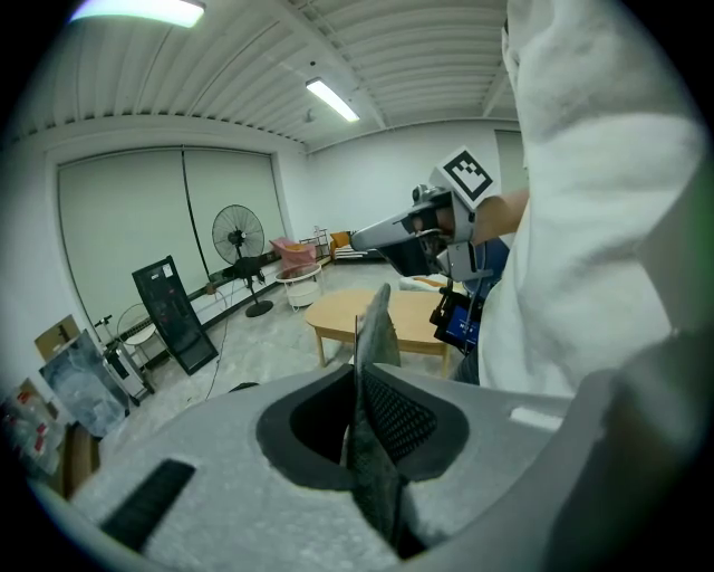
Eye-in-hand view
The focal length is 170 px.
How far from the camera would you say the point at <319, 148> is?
3.28 meters, roughly.
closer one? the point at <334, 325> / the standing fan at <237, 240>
The point at <334, 325> is closer to the camera.
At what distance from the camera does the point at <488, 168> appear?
Close to 2.47 meters.
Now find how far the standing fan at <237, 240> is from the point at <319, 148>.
It's about 3.02 meters.
